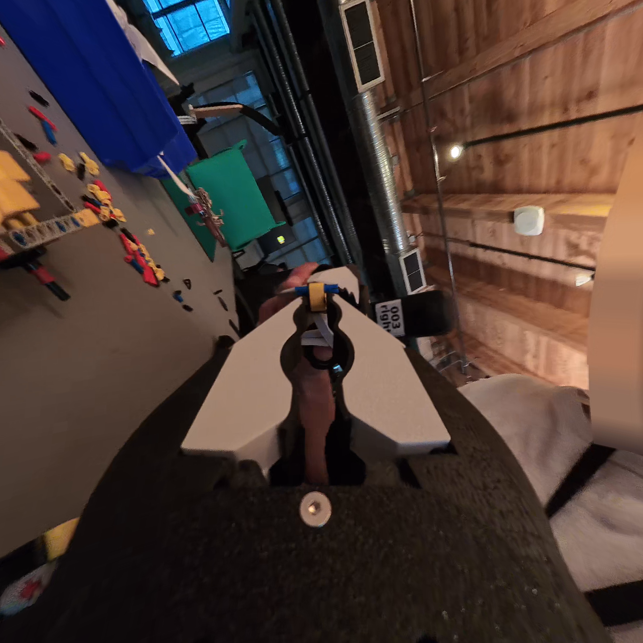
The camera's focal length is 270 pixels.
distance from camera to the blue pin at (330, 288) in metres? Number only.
0.14
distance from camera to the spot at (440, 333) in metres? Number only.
0.26
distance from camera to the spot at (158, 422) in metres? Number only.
0.07
